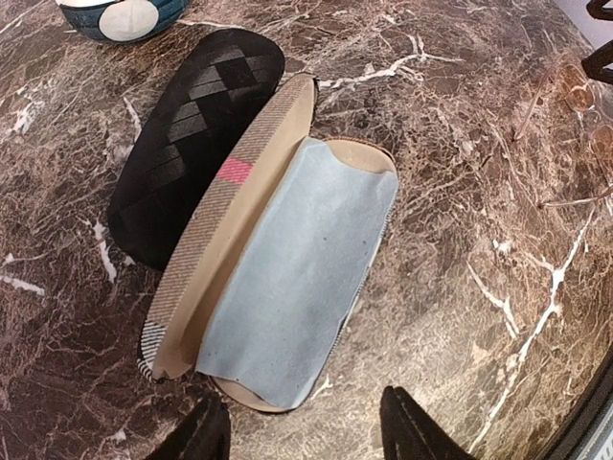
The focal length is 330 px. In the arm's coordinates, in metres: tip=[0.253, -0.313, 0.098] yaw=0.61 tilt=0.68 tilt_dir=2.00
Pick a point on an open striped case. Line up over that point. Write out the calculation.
Open striped case: pixel (288, 287)
Where the gripper would land: (286, 371)
Error right in the picture ≈ 0.002 m
Error up in the picture ≈ 0.044 m
Picture right, in the arm's axes = (cos(yaw), sin(yaw)) = (cos(0.61), sin(0.61)) = (0.820, 0.573)
Picture up, in the arm's axes = (-sin(yaw), cos(yaw)) = (-0.573, 0.820)
Move = error right × picture right + error up × picture up = 0.002 × (0.820, 0.573) + 0.044 × (-0.573, 0.820) = (-0.024, 0.037) m
Goal = tip + move = (0.253, -0.313) + (-0.024, 0.037) = (0.229, -0.276) m
Length of the move = √((-0.024)² + 0.037²) = 0.044 m
Lined up before moving (within 0.02 m)? 0.044 ≥ 0.02, so no
